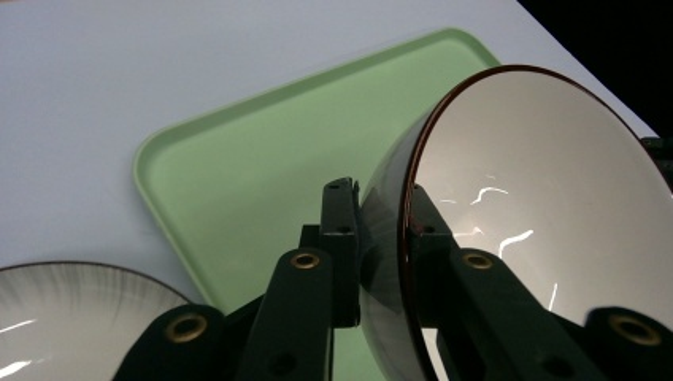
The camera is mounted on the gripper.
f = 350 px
less depth (the spot at (67, 134) vs the spot at (645, 132)) ... The spot at (67, 134)
the tray at pixel (254, 167) z-depth ... 24.9 cm
depth separation the spot at (164, 272) to the spot at (329, 123) ... 8.5 cm
